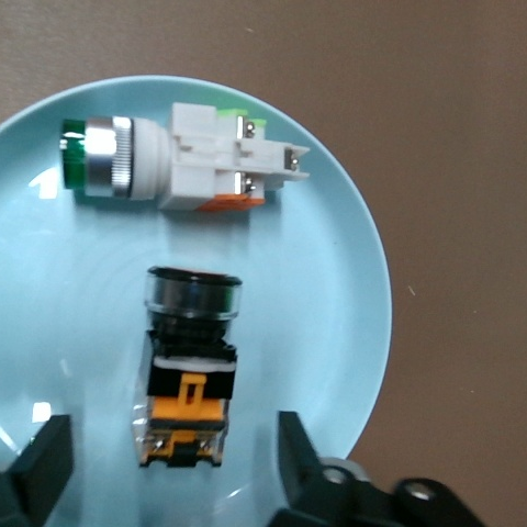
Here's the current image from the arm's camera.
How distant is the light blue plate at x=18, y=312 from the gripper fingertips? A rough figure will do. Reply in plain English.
75 millimetres in a straight line.
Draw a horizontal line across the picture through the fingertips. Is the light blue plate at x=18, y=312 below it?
No.
